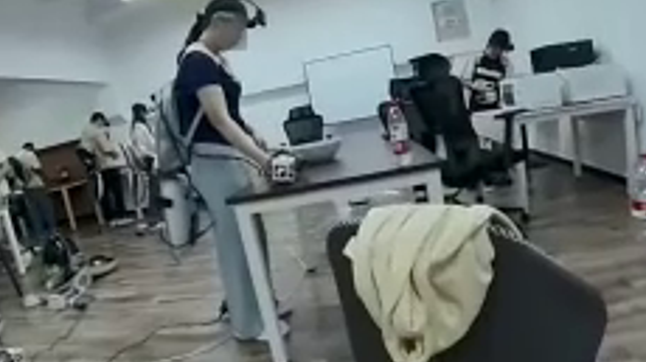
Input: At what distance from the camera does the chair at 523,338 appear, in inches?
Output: 19 in
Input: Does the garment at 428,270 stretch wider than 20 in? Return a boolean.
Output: false
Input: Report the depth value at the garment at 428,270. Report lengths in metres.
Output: 0.45 m
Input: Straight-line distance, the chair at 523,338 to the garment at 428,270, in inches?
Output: 7 in
